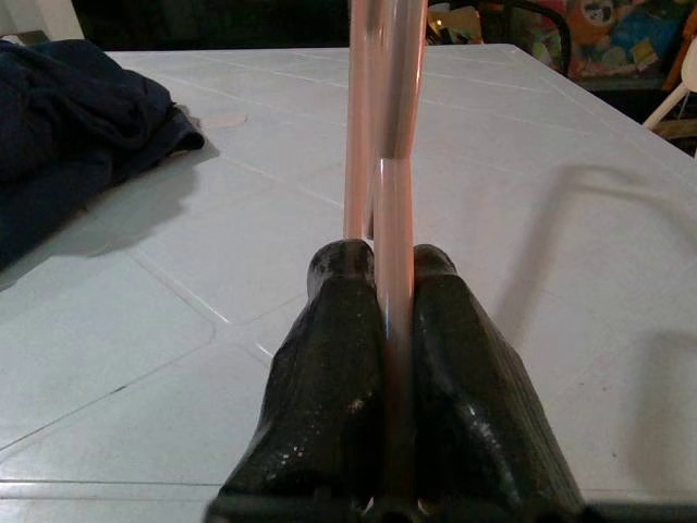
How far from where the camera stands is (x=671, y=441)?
0.511ft

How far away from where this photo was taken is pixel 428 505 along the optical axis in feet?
0.214

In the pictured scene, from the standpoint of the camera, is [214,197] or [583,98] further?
[583,98]

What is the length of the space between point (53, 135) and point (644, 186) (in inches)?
16.59

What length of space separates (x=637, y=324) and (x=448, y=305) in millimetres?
184

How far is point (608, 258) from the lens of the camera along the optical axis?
249 millimetres

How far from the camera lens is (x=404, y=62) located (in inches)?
2.78

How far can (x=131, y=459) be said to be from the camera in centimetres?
15.3

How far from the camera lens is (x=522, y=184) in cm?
32.8

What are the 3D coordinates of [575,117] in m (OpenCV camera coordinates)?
(0.237, -0.149, 0.456)

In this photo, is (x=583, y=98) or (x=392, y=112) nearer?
(x=392, y=112)

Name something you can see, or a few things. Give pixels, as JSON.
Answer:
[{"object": "hanger", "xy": [383, 163]}]

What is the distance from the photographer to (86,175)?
29.4cm

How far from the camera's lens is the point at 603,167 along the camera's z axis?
1.159ft

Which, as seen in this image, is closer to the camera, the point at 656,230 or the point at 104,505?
the point at 104,505

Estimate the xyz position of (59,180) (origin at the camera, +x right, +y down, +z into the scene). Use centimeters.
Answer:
(-18.3, -5.1, 28.0)

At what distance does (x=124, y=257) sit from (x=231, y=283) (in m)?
0.073
